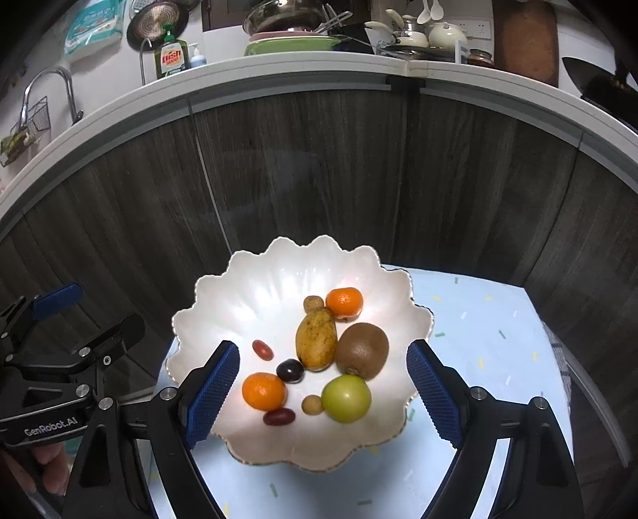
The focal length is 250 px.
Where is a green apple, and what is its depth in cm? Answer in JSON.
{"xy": [346, 398], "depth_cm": 19.9}
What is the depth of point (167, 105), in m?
0.252
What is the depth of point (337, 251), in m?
0.331
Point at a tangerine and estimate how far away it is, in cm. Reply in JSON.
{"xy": [263, 391], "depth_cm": 21.2}
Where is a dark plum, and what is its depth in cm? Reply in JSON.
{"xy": [290, 370], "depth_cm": 24.2}
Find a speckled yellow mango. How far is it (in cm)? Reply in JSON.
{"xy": [316, 338], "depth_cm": 25.2}
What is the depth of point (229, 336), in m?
0.294
